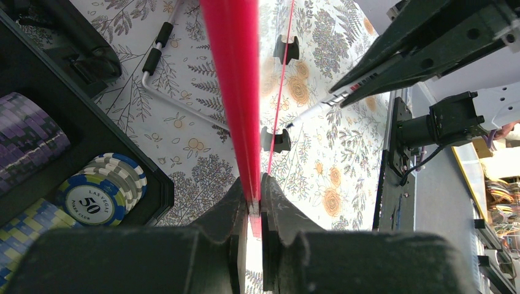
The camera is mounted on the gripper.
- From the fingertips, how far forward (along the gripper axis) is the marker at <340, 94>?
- Still 10.6 centimeters.
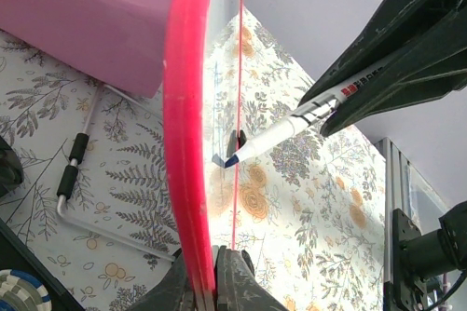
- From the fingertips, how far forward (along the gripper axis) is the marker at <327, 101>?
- Still 7.4 centimeters.
